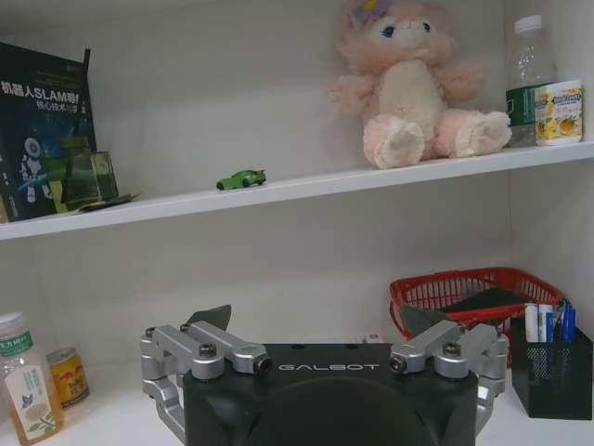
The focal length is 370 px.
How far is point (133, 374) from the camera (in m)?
0.732
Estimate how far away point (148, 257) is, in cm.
74.2
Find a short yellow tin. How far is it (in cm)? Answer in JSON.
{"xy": [67, 373], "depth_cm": 64.3}
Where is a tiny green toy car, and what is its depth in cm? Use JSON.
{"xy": [242, 180], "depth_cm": 53.6}
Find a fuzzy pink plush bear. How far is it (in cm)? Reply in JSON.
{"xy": [407, 88], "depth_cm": 54.8}
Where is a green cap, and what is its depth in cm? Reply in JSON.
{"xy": [16, 344], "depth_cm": 55.8}
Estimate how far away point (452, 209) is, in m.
0.701
